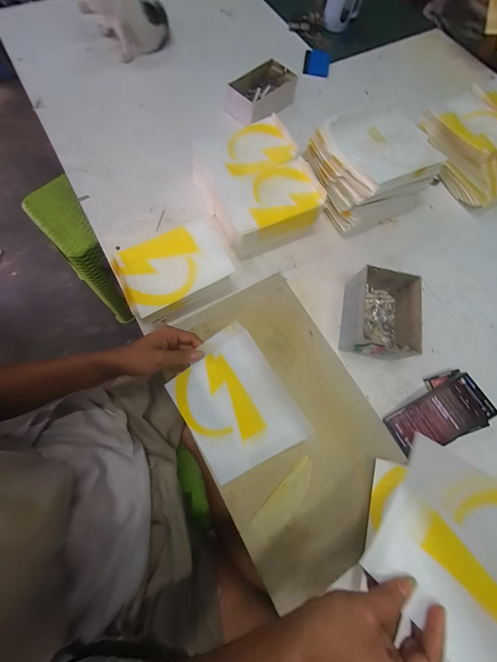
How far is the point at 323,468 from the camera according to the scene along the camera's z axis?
1.415ft

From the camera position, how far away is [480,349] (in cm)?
51.5

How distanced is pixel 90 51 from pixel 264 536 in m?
1.223

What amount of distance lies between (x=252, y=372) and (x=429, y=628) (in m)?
0.296

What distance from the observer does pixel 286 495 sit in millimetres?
419

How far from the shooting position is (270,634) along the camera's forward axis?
0.995 feet

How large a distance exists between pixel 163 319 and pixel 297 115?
65.7 centimetres

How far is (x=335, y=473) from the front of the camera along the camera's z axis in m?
0.430

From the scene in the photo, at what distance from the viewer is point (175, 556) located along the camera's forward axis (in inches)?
17.51

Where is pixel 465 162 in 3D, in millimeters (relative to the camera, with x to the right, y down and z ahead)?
(456, -362, 548)

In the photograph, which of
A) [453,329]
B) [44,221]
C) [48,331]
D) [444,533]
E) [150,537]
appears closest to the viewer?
[444,533]

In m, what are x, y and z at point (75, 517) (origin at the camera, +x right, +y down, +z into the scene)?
(-0.253, 0.266, 0.383)

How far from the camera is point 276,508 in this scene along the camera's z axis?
0.412m

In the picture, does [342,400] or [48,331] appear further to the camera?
[48,331]

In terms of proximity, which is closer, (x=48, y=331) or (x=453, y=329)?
(x=453, y=329)

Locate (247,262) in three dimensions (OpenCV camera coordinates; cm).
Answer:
(-0.6, -14.4, 51.4)

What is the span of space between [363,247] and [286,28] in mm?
766

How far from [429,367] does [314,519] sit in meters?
0.323

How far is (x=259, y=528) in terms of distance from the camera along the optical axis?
40.1 cm

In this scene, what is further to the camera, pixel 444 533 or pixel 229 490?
pixel 229 490

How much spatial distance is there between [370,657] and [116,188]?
0.781m

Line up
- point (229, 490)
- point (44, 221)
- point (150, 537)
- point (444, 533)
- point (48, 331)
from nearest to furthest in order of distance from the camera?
point (444, 533) < point (229, 490) < point (150, 537) < point (44, 221) < point (48, 331)

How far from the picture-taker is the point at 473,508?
0.913 ft
